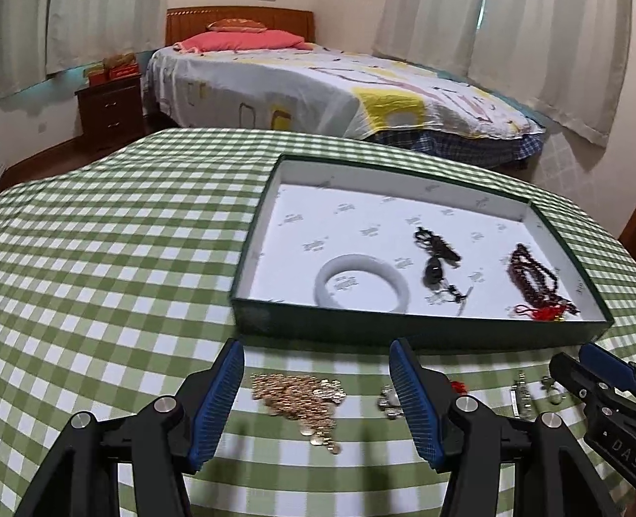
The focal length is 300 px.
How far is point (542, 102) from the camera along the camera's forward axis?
1.13m

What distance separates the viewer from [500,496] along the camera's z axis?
0.362 feet

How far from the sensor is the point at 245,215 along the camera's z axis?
284 mm

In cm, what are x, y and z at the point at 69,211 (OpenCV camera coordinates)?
(-29.0, -5.8, 26.6)

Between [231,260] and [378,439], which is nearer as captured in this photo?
[378,439]

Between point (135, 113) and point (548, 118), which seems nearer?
point (548, 118)

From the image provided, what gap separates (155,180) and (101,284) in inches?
6.85

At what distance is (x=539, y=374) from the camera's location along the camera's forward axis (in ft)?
0.58

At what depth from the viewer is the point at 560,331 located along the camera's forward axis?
177mm

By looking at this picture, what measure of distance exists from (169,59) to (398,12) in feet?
5.03

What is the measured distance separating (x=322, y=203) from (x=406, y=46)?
6.629 feet

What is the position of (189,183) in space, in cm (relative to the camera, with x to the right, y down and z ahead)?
(-14.9, -8.8, 32.5)

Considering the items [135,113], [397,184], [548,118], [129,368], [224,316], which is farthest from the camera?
[135,113]

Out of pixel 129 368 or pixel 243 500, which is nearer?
pixel 243 500

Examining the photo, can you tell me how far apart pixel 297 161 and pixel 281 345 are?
0.21 m

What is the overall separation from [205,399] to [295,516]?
0.294 ft

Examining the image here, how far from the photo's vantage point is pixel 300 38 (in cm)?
186.3

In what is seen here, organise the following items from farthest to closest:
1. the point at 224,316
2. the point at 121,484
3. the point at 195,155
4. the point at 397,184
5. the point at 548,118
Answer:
the point at 548,118, the point at 195,155, the point at 397,184, the point at 224,316, the point at 121,484

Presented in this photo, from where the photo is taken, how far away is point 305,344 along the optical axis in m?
0.18

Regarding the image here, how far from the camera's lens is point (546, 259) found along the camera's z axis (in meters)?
0.29

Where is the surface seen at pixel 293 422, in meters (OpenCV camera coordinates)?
(-0.013, 0.088, 0.146)

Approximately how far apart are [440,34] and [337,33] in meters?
1.10

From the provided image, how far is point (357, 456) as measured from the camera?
13.4 centimetres
